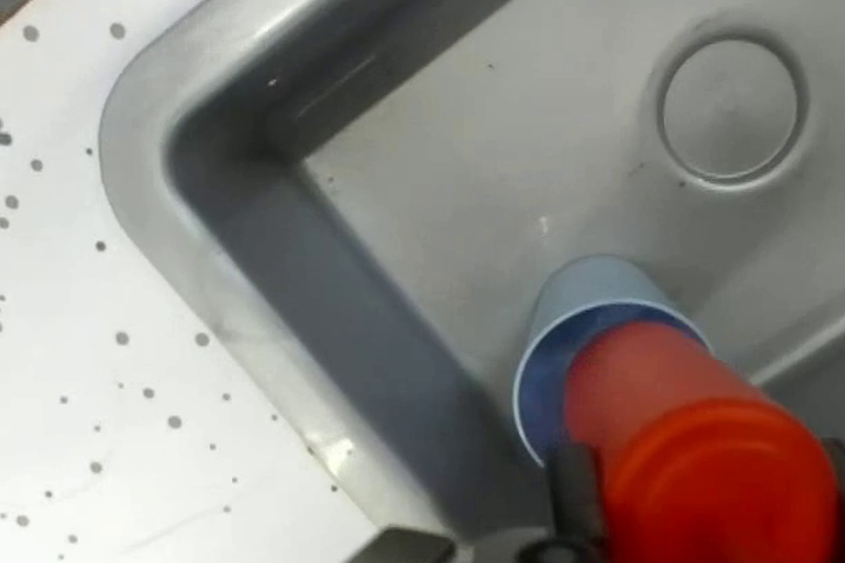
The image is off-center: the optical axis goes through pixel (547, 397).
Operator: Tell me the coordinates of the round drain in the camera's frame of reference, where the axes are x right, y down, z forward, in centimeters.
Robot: (5.1, -7.8, 27.3)
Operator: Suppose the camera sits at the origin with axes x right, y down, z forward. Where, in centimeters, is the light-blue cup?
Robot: (1.4, -2.3, 23.5)
